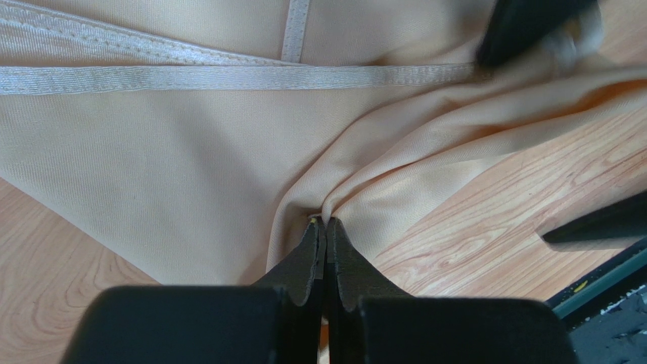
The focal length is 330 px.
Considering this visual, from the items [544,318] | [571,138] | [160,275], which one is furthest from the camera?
[571,138]

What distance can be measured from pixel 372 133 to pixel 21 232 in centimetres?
14.7

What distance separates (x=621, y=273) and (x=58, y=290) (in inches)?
13.43

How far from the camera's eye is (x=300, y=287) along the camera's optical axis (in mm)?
74

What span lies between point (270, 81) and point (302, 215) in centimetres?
5.8

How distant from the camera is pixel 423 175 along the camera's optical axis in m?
0.144

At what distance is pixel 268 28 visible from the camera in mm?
127

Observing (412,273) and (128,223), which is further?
(412,273)

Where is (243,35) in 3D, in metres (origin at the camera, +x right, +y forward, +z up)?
(-0.033, 0.126, 0.057)

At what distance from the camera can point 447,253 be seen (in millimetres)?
185

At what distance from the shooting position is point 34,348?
14.4 cm

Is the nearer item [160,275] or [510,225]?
[160,275]

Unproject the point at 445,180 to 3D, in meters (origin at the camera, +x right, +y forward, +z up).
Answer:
(0.053, 0.148, 0.002)

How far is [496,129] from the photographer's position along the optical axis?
135 millimetres

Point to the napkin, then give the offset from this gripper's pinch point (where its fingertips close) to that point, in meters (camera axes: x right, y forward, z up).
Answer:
(189,152), offset (-0.055, -0.017, 0.032)

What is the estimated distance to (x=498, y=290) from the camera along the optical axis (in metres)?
0.205

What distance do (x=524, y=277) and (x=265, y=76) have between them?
19.7 cm

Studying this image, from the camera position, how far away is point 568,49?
135mm
